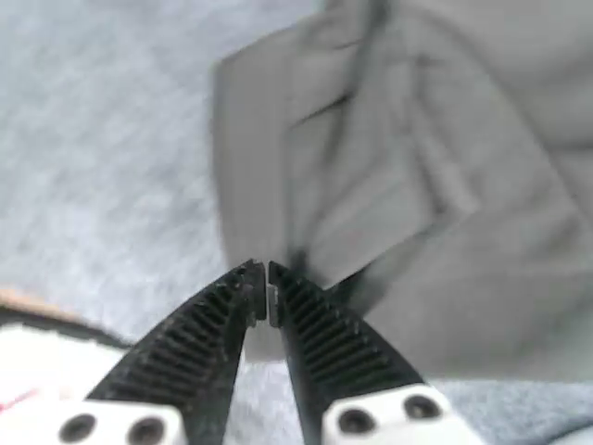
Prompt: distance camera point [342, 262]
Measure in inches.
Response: It's 5.5 in away.

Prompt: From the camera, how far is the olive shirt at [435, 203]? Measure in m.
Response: It's about 0.130 m away.

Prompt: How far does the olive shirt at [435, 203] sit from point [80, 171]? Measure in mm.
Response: About 110 mm, straight-line.

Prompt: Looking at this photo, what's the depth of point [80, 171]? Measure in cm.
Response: About 13.0 cm.

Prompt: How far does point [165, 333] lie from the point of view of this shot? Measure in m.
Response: I'd estimate 0.097 m.

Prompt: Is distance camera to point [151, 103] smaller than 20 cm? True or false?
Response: True

